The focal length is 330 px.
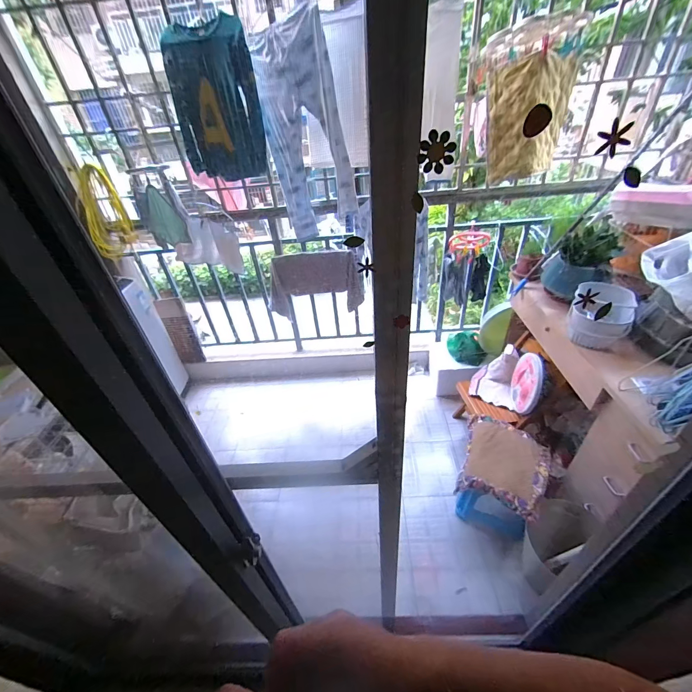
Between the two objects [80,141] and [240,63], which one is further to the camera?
[80,141]

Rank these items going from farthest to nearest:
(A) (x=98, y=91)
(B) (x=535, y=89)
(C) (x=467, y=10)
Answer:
(A) (x=98, y=91), (C) (x=467, y=10), (B) (x=535, y=89)

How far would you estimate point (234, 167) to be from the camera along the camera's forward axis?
1.732 metres

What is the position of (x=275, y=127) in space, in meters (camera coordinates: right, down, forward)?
(-0.330, -1.027, 1.536)

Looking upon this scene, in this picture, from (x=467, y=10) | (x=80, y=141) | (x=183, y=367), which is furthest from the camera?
(x=183, y=367)

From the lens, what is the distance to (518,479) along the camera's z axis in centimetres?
136.1

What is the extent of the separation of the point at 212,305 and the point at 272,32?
1.549m

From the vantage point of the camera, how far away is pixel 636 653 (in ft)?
2.088

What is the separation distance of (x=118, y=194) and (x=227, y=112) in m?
0.901

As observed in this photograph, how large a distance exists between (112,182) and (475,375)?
7.724 feet

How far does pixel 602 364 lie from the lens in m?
1.160

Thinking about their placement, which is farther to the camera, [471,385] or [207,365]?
[207,365]

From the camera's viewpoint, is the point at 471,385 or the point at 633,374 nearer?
the point at 633,374

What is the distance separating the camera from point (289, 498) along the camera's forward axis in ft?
5.638

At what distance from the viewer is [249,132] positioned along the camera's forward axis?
1561 millimetres

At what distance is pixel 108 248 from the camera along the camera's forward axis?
213.0 centimetres

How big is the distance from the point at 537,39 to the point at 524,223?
83.9cm

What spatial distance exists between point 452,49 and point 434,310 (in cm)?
131.8

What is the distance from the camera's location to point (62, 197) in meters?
0.242

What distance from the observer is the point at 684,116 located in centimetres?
157.1

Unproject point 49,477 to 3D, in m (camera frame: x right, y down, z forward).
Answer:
(-0.871, 0.387, 0.960)

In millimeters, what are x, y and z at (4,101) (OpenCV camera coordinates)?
(-218, -156, 209)

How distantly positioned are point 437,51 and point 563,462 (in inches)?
74.59
